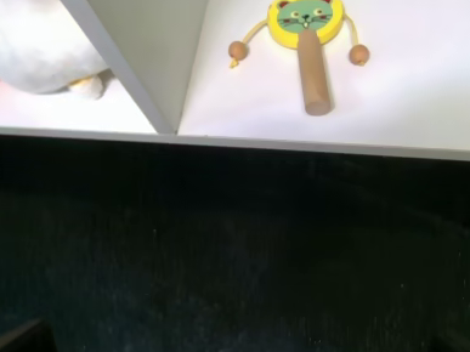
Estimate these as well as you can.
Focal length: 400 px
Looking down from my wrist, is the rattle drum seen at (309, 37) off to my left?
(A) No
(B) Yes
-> A
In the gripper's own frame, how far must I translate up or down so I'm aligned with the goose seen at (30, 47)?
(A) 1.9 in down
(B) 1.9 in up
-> B
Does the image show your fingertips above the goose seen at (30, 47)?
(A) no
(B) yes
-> A
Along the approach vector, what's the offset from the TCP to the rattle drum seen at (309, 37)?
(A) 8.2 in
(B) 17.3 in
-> A
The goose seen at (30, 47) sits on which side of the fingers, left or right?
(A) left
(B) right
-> A
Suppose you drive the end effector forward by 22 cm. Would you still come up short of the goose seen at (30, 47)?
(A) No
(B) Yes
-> A
